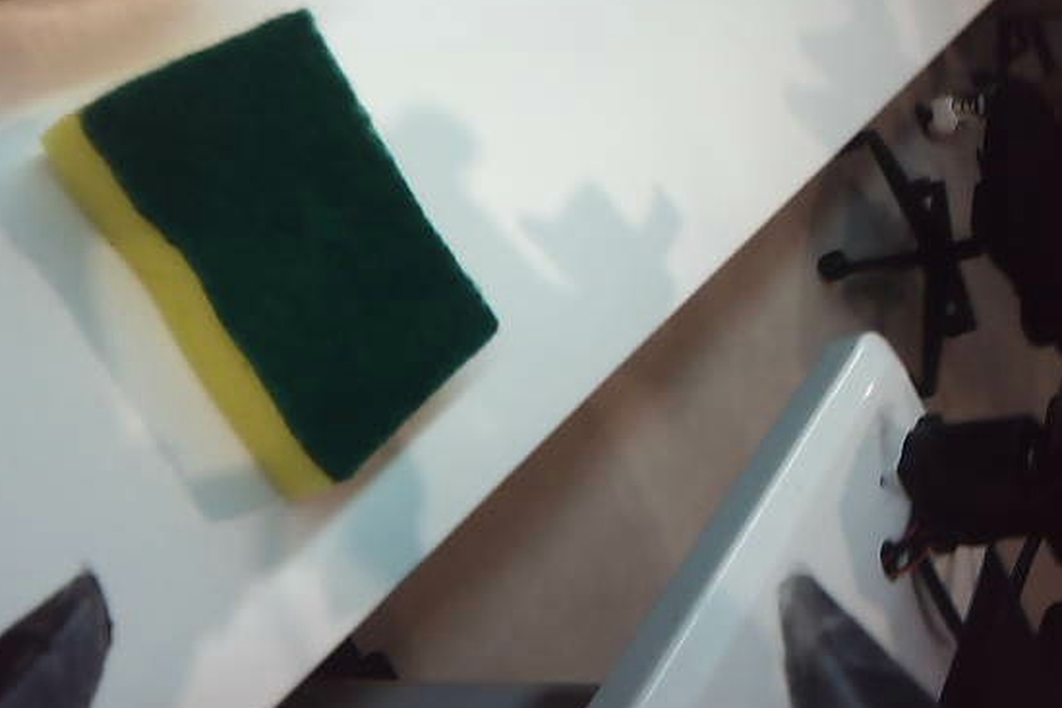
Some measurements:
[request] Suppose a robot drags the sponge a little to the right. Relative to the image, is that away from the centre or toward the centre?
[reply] Toward the centre
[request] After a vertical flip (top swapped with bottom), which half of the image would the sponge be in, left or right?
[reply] Left
